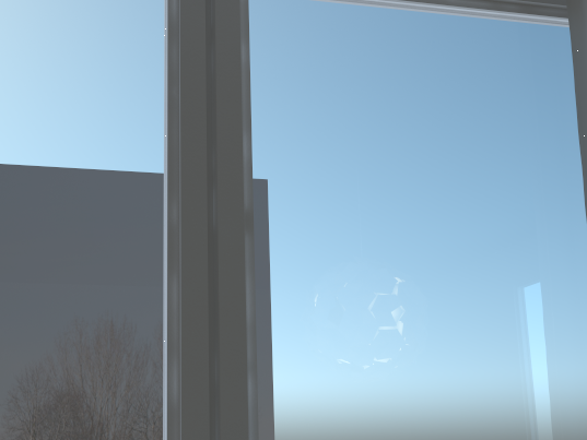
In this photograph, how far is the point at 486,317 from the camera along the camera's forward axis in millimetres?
2457

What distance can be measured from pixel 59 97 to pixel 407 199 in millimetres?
900

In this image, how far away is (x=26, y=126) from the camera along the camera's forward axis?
7.30 ft

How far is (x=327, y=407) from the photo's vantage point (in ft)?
7.46

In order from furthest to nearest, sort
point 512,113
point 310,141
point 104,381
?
point 512,113 → point 310,141 → point 104,381

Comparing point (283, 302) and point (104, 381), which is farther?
point (283, 302)

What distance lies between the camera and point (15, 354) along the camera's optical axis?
2088mm

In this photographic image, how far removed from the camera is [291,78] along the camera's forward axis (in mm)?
2466

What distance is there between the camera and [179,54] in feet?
7.74

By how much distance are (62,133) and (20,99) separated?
0.42 feet

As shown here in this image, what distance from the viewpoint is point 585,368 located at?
2.50m

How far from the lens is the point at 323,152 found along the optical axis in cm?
244

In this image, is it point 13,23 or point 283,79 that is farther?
point 283,79

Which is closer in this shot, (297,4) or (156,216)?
(156,216)

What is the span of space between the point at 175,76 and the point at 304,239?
1.67 feet

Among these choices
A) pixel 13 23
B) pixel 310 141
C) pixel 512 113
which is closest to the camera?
pixel 13 23

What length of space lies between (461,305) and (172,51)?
96 centimetres

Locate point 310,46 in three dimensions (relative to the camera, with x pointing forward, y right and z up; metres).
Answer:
(2.51, 0.04, 0.45)

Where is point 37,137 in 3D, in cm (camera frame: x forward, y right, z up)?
(223, -60, 19)

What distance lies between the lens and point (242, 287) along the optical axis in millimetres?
2249

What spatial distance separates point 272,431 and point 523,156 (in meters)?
1.01

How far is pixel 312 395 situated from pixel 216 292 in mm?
329

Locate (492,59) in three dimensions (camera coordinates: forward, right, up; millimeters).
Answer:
(2663, 539, 437)
